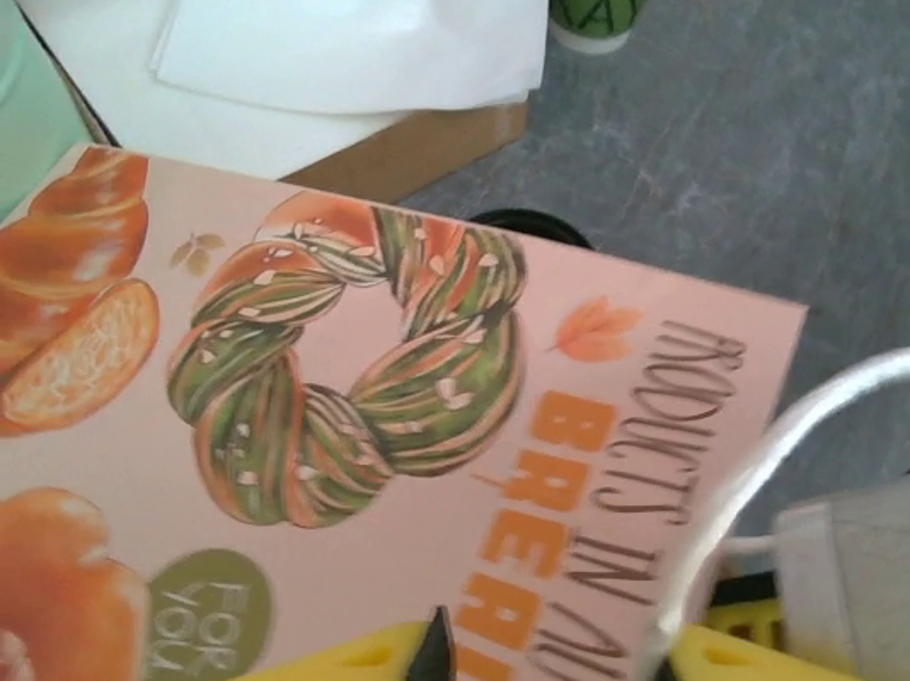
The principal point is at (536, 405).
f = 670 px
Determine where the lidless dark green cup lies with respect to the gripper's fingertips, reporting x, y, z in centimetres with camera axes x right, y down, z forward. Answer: (3.4, -27.6, 32.8)
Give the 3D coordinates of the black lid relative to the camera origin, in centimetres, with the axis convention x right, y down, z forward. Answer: (0.6, -9.7, 36.2)
